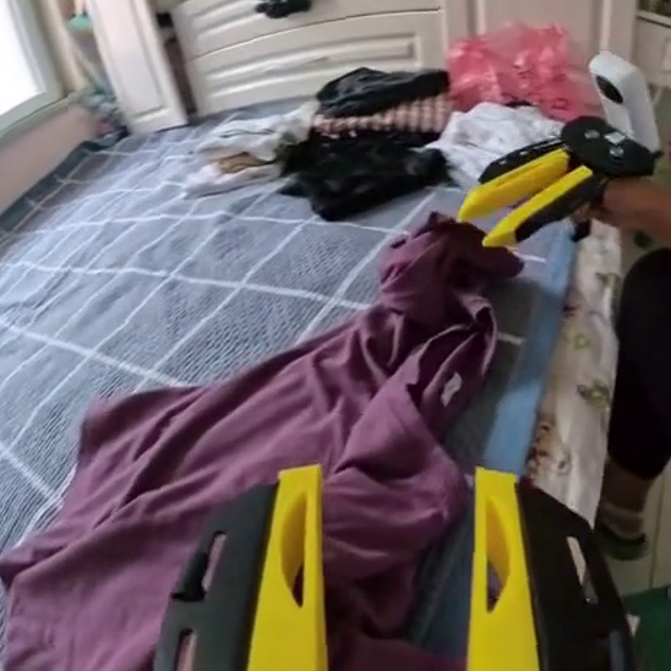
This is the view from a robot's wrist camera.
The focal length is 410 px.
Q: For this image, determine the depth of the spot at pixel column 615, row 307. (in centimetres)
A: 45.7 cm
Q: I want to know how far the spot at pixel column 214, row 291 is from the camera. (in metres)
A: 0.612 m
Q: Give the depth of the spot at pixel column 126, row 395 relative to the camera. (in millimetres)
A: 446 mm
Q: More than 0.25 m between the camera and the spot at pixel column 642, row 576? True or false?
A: true
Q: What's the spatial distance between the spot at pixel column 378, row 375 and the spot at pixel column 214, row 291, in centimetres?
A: 32.8 cm
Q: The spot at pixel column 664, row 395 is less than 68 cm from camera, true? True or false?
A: true
